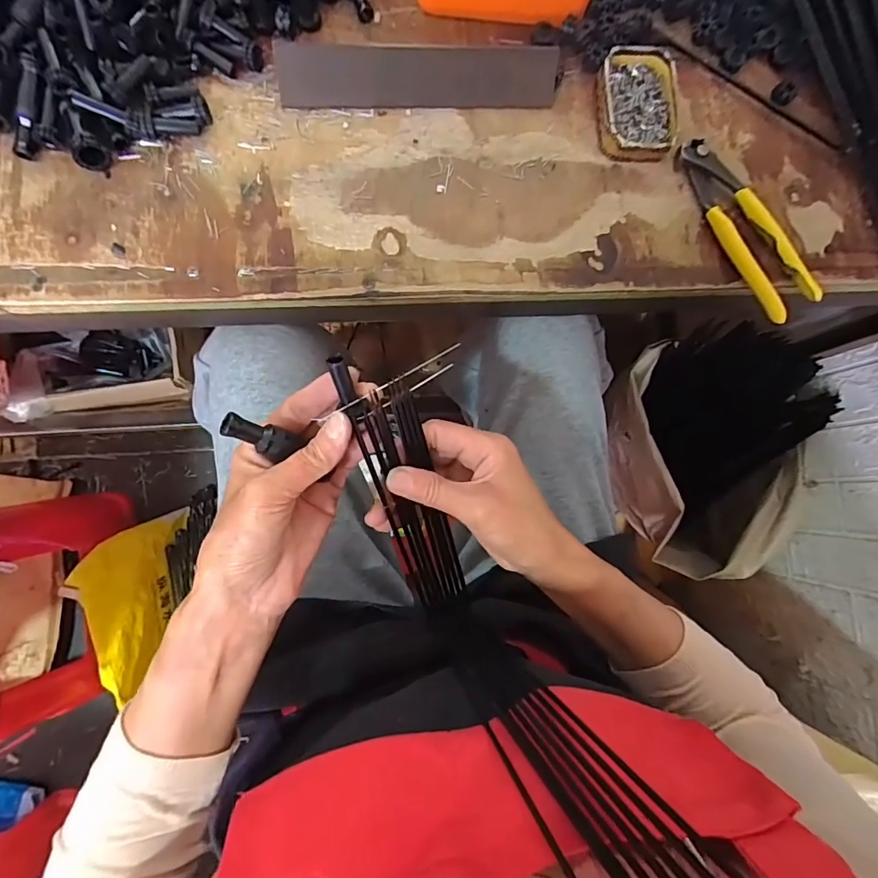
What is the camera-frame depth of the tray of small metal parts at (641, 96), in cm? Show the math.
Edge pixels: (636, 46), (637, 161)
Physical span parallel to the image plane ≈ 9.5 cm
Apparent span = √((637 - 636)² + (161 - 46)²) = 115 px
Focal length ≈ 460 px
Depth = focal length · physical span / apparent span = 460 · 9.5 / 115 = 38.0 cm
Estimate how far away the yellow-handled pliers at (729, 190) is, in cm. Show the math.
Edge pixels: (679, 150), (787, 313)
Physical span parallel to the image plane ≈ 16.1 cm
Apparent span = √((787 - 679)² + (313 - 150)²) = 196 px
Depth = focal length · physical span / apparent span = 460 · 16.1 / 196 = 37.8 cm
